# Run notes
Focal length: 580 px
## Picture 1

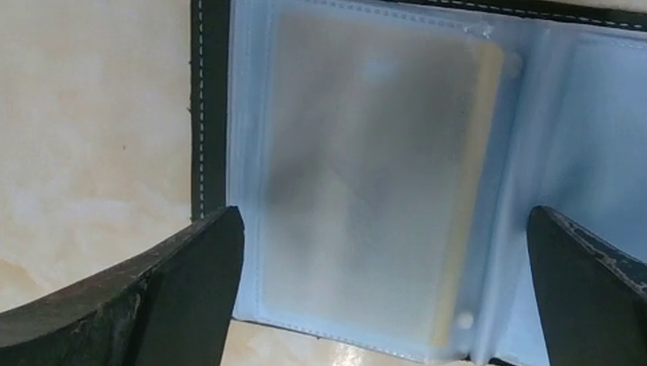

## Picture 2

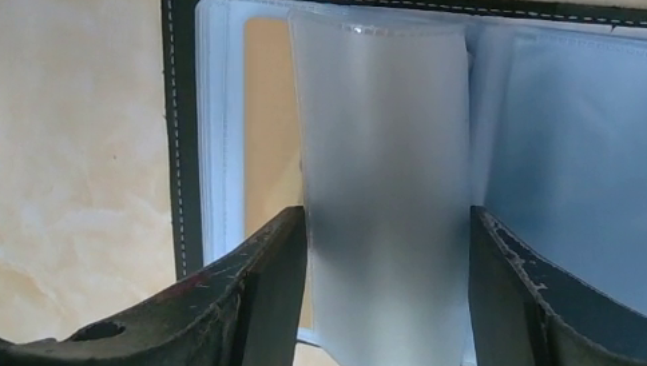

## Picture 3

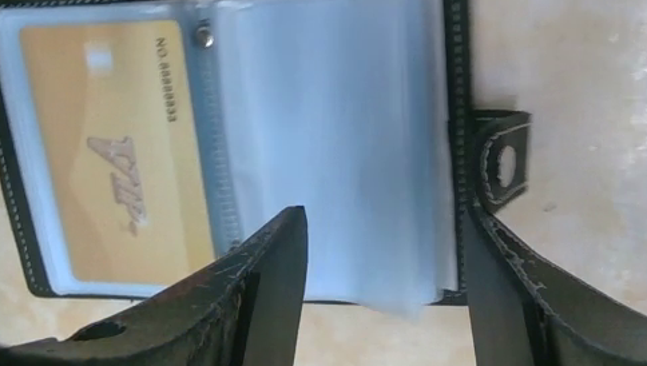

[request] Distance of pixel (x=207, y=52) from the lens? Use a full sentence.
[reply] Pixel (x=207, y=52) sits 17.5 cm from the camera.
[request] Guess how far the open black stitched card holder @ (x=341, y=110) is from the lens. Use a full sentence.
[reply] From where the picture was taken, the open black stitched card holder @ (x=341, y=110) is about 17.0 cm away.
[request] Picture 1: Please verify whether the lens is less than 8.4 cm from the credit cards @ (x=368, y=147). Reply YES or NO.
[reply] NO
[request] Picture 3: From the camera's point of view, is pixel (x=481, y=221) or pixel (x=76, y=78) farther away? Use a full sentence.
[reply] For pixel (x=76, y=78) versus pixel (x=481, y=221), the deeper object is pixel (x=76, y=78).
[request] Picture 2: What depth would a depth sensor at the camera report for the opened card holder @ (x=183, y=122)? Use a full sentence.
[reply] The opened card holder @ (x=183, y=122) appears at a camera distance of 16.4 cm.
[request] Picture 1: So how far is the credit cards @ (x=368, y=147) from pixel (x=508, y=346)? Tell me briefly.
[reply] Straight-line distance, the credit cards @ (x=368, y=147) to pixel (x=508, y=346): 6.7 cm.
